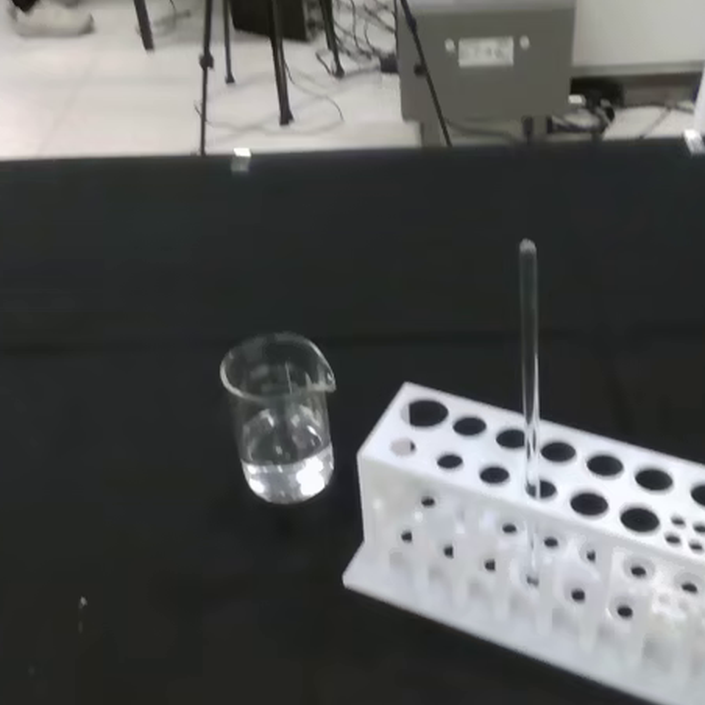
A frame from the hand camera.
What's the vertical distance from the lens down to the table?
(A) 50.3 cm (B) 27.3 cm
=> (A) 50.3 cm
